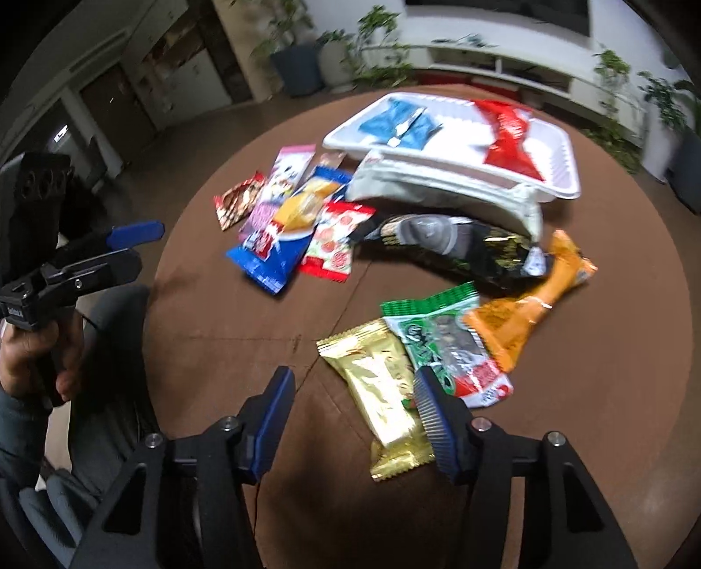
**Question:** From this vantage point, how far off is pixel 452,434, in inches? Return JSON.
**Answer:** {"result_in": 2.7}

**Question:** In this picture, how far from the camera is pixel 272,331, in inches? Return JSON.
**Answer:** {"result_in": 7.5}

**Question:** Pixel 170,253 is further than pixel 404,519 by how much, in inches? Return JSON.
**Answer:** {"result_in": 6.9}

